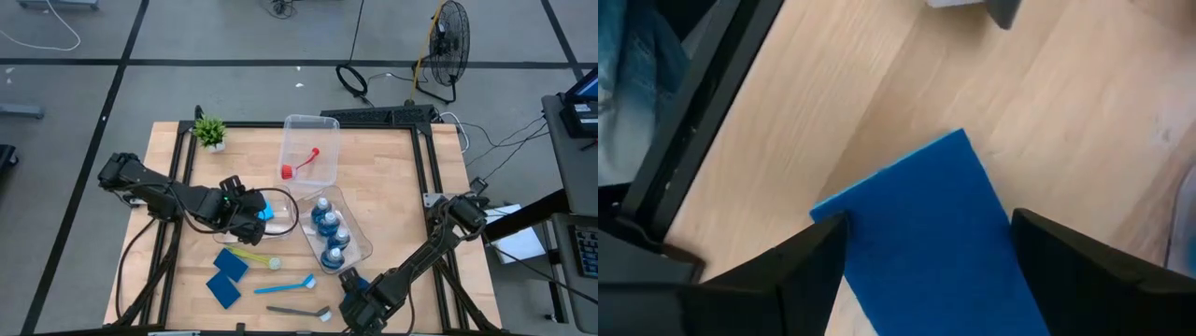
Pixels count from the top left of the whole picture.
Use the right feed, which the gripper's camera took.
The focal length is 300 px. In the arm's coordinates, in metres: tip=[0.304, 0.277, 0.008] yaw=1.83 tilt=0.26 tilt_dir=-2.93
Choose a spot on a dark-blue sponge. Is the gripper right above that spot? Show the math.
Dark-blue sponge: at (924, 224)
Where the gripper would land: (927, 220)
Offset right in the image ≈ -0.002 m
Offset up in the image ≈ 0.001 m
Image right, in the arm's axes = (cos(yaw), sin(yaw)) = (cos(1.83), sin(1.83)) = (-0.256, 0.967)
Image up, in the arm's axes = (-sin(yaw), cos(yaw)) = (-0.967, -0.256)
Move = offset right · image right + offset up · image up = -0.002 · (-0.256, 0.967) + 0.001 · (-0.967, -0.256) = (0.000, -0.002) m
Goal = tip + move = (0.304, 0.277) + (0.000, -0.002) = (0.304, 0.275) m
Distance to move = √(0.000² + (-0.002)²) = 0.002 m
Lined up (within 0.02 m)? 0.002 < 0.02, so yes
